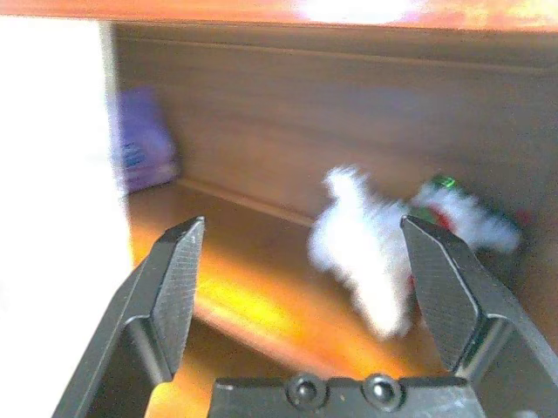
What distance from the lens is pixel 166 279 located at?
7.9cm

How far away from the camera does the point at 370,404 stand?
62 millimetres

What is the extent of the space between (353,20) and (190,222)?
77 mm

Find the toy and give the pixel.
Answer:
(376, 243)

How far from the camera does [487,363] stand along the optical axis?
0.239 ft

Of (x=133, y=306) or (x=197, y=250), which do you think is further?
(x=197, y=250)

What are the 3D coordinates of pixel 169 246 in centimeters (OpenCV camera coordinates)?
(-2.7, 1.0, 8.8)

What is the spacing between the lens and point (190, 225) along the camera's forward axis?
104 mm

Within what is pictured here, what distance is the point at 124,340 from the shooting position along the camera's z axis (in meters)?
0.067

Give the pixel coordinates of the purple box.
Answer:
(139, 148)

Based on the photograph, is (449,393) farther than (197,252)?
No

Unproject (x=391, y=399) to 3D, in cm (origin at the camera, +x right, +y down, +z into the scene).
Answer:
(2.2, 3.6, 6.3)

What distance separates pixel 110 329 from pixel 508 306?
0.082 meters

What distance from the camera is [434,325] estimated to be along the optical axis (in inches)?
3.58

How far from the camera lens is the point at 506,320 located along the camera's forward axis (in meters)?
0.068

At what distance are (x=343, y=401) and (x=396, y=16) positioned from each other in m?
0.092

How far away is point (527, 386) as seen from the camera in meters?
0.066
